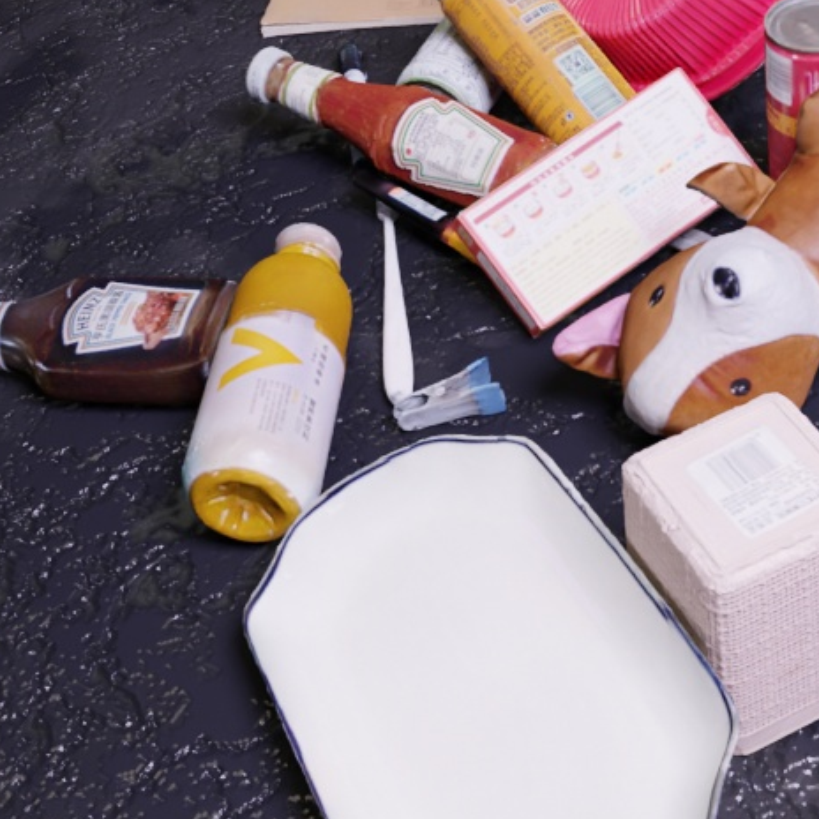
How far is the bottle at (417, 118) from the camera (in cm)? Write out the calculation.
Edge pixels: (248, 63), (518, 173)
Real span across the line of sight ≈ 17.2 cm
Apparent span = √((518 − 248)² + (173 − 63)²) = 292 px
Focal length ≈ 1620 px
Depth = focal length × real span / apparent span = 1620 × 17.2 / 292 = 95.4 cm
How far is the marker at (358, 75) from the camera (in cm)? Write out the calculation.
Edge pixels: (349, 42), (365, 168)
Real span across the line of sight ≈ 8.1 cm
Apparent span = √((365 − 349)² + (168 − 42)²) = 127 px
Depth = focal length × real span / apparent span = 1620 × 8.1 / 127 = 103.3 cm
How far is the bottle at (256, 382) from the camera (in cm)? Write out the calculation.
Edge pixels: (316, 223), (238, 541)
Real span across the line of sight ≈ 16.9 cm
Apparent span = √((316 − 238)² + (541 − 223)²) = 327 px
Depth = focal length × real span / apparent span = 1620 × 16.9 / 327 = 83.7 cm
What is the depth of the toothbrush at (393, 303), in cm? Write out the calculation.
Edge pixels: (389, 207), (394, 406)
Real span across the line of sight ≈ 11.2 cm
Apparent span = √((394 − 389)² + (406 − 207)²) = 199 px
Depth = focal length × real span / apparent span = 1620 × 11.2 / 199 = 91.2 cm
